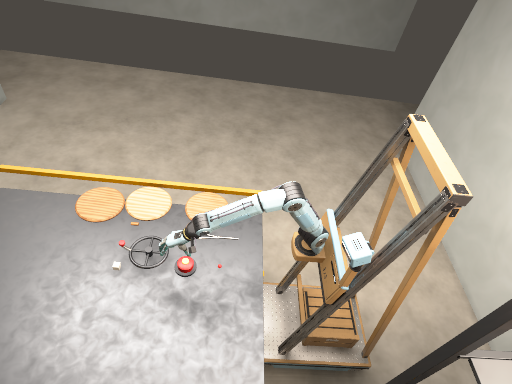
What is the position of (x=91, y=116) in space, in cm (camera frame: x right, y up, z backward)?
(-187.6, 86.1, -385.0)

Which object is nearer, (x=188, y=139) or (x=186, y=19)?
(x=188, y=139)

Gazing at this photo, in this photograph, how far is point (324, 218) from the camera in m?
1.86

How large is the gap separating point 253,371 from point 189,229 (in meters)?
0.66

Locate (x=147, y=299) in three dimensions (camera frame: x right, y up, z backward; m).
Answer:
(-0.508, -0.503, -1.580)

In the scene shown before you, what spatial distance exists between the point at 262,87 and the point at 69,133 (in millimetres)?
2576

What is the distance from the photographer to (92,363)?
1.37m

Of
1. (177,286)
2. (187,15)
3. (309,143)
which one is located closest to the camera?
(177,286)

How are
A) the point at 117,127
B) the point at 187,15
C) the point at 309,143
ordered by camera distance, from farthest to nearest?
the point at 187,15
the point at 309,143
the point at 117,127

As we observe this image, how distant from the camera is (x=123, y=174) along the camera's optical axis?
130.02 inches

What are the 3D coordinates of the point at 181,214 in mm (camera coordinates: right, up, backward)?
(-431, -130, -1952)

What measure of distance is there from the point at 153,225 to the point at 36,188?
1.84 metres

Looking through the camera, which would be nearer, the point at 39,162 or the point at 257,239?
the point at 257,239

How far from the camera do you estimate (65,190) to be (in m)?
3.07

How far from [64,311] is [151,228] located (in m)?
0.56

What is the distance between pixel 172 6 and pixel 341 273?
595.4 centimetres

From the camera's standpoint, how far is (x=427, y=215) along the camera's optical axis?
117.7cm

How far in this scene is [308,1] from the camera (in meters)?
5.85

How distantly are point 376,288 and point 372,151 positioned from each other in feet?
6.25

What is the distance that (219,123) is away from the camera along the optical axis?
4099mm

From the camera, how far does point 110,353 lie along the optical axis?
1402 millimetres

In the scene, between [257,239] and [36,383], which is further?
[257,239]

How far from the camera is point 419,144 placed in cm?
131.1
